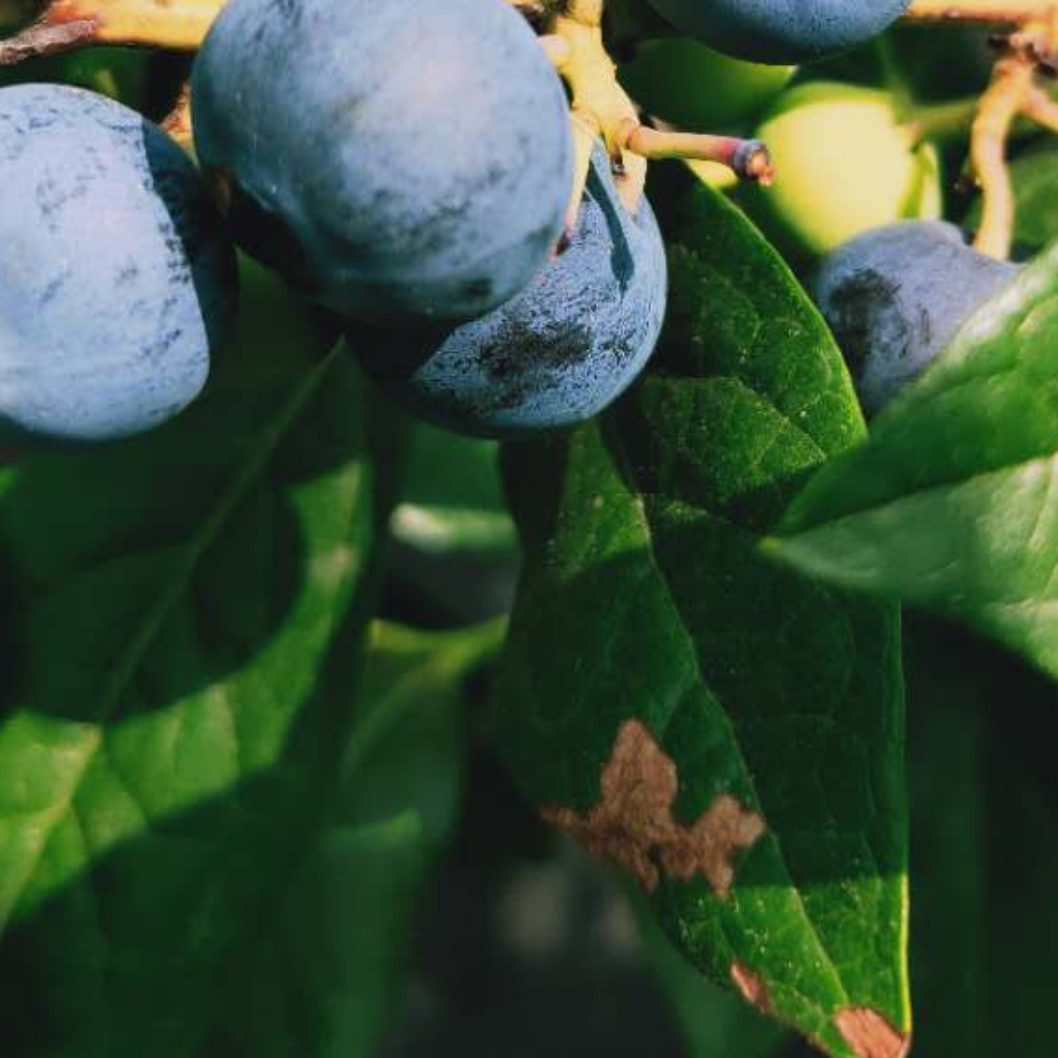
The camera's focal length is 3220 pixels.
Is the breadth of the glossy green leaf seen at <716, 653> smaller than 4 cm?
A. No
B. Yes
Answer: B
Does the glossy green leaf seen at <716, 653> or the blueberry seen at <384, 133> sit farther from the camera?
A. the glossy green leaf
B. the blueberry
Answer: A
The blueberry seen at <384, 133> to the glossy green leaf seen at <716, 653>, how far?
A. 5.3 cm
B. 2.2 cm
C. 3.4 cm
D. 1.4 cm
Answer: C
